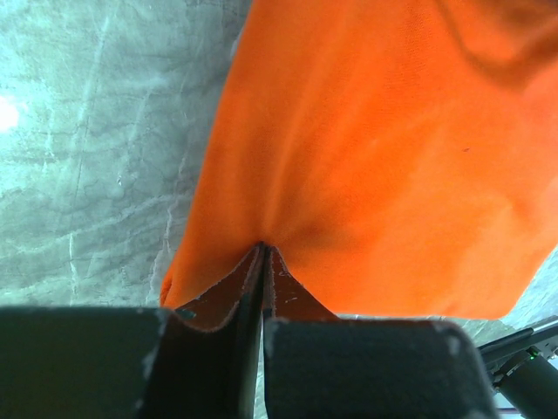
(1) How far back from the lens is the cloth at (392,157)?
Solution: 14.7 centimeters
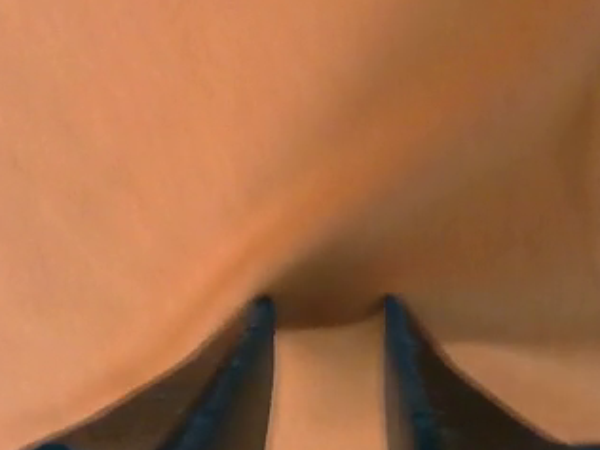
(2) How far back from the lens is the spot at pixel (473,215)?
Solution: 13.5 centimeters
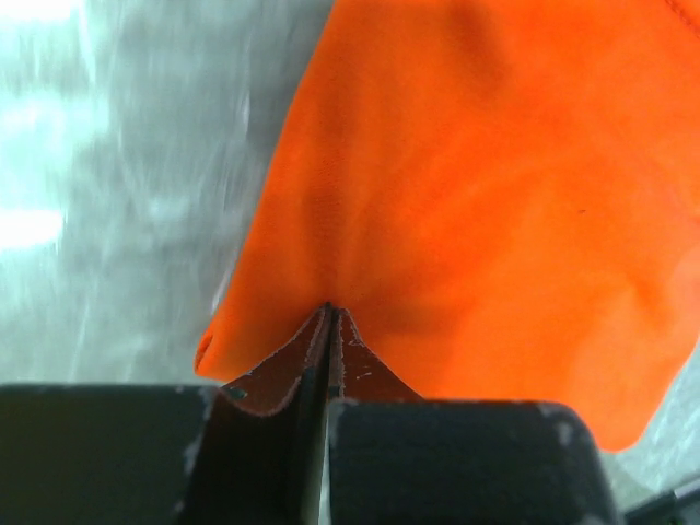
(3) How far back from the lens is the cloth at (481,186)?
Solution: 14.5 centimeters
